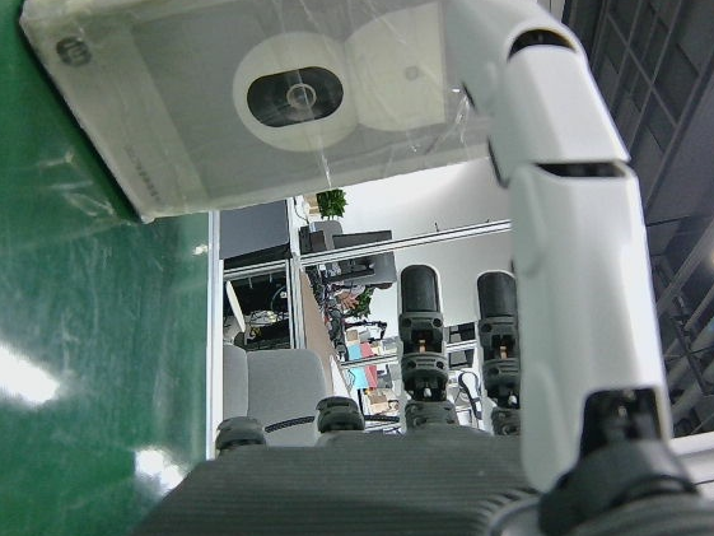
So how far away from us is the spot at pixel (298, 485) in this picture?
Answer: About 4.8 inches.
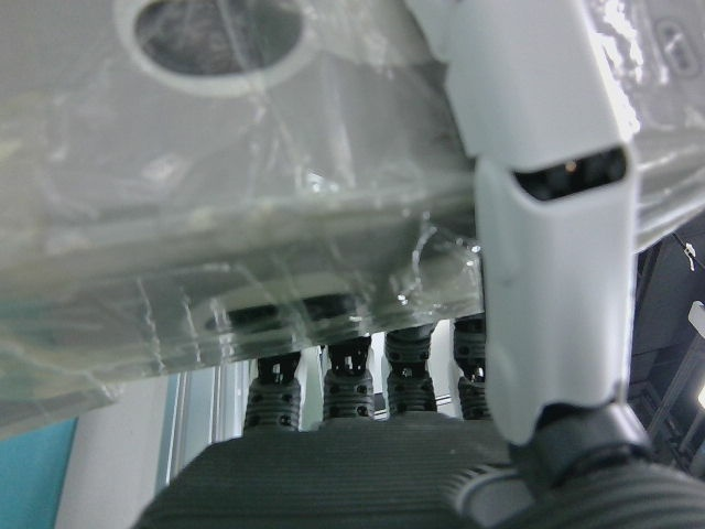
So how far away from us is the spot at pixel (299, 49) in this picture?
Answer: About 5.5 inches.
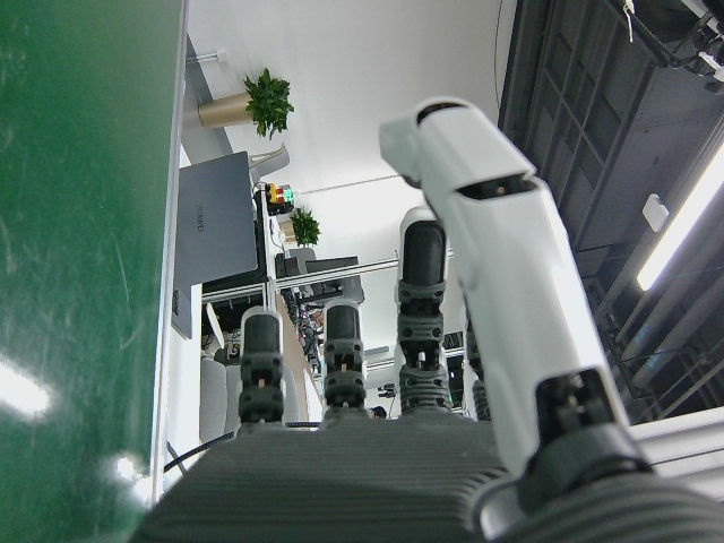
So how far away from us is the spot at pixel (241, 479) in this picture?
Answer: About 4.8 inches.
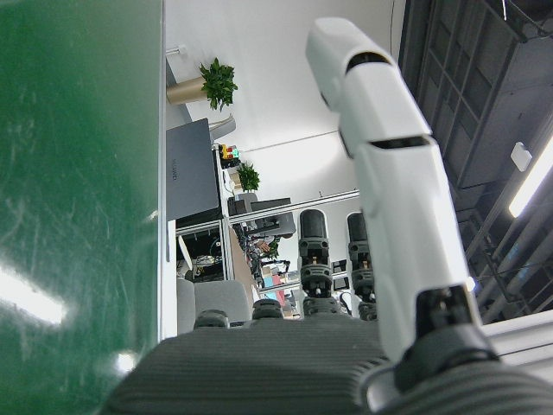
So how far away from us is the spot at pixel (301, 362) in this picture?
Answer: About 5.2 inches.
